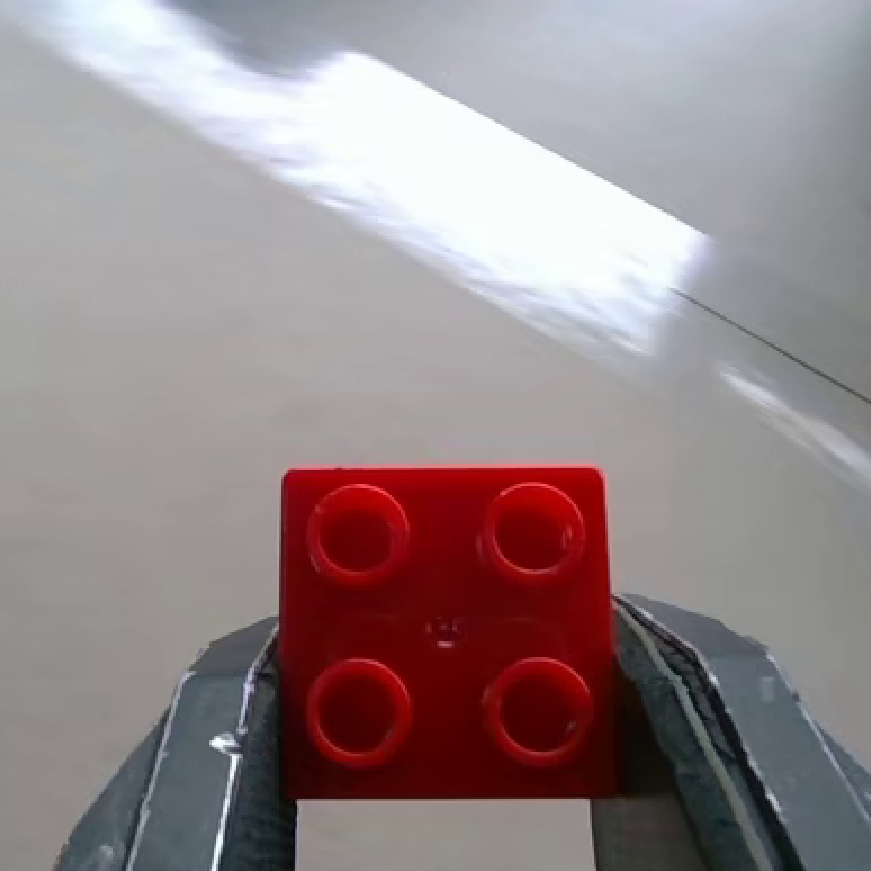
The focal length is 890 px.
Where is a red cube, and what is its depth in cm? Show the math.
Location: (446, 608)
Edge pixels: (280, 632), (613, 632)
Span in the image = 613 − 280 = 333 px
Real span ≈ 3.1 cm
Distance from the camera = focal length × real span ÷ span in the image = 890 × 3.1 ÷ 333 = 8.3 cm
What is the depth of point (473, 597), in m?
0.083
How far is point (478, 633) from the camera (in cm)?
8.3
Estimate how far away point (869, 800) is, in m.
0.061
